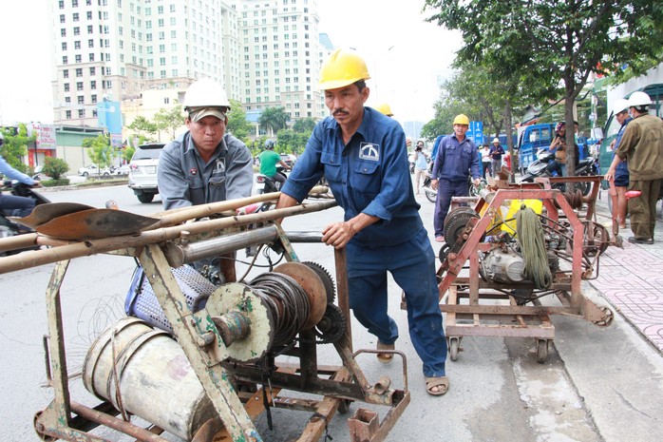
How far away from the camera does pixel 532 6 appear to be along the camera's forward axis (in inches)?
373

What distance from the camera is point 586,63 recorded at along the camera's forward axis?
1016cm

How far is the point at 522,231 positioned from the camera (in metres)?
4.15

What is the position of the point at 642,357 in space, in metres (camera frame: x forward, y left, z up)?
(3.77, -2.18, -0.96)

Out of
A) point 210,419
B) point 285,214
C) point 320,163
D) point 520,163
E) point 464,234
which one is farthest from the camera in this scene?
point 520,163

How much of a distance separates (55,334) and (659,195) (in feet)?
28.1

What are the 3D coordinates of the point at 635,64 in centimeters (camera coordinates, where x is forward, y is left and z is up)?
(1055, -598, 308)

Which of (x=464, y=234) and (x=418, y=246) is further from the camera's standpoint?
(x=464, y=234)

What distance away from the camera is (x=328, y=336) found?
2.70 metres

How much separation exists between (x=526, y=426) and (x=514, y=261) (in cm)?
140

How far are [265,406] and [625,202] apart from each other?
293 inches

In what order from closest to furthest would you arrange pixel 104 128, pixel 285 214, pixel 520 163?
1. pixel 285 214
2. pixel 520 163
3. pixel 104 128

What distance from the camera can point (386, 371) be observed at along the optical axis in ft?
12.3

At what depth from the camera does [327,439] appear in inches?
114

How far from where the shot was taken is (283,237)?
2.71 meters

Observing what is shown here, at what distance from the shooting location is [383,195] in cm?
285

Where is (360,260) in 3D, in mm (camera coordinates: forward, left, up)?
(3303, -178, -245)

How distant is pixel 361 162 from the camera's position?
9.91 ft

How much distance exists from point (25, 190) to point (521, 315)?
23.1 ft

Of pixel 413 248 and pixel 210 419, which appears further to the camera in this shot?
pixel 413 248

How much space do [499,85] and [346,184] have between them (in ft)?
62.3

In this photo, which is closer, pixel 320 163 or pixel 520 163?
pixel 320 163

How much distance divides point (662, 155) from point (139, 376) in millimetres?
7356
